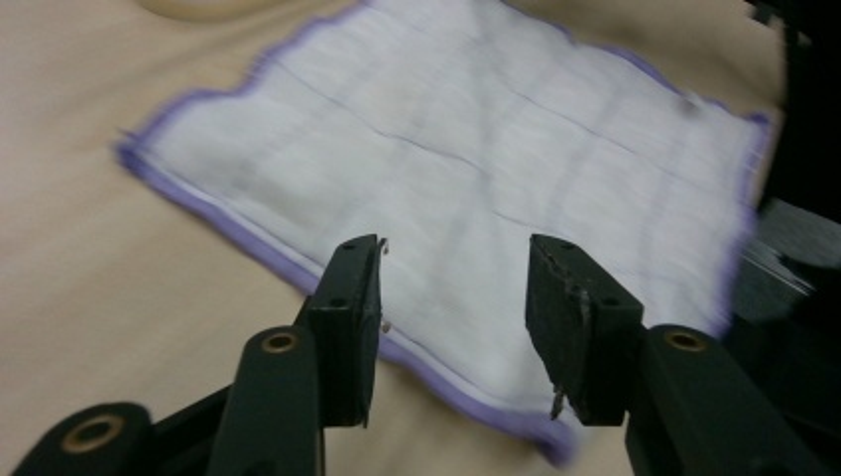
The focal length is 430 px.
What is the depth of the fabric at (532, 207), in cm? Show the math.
Physical size ≈ 25.0 cm
Edge pixels: (294, 38), (704, 330)
Size in pixels = √((704 - 294)² + (330 - 38)²) = 503 px
Depth = focal length × physical size / size in pixels = 430 × 25.0 / 503 = 21.4 cm
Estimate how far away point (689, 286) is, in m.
0.192
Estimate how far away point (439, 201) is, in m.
0.191
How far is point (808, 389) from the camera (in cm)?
27.5
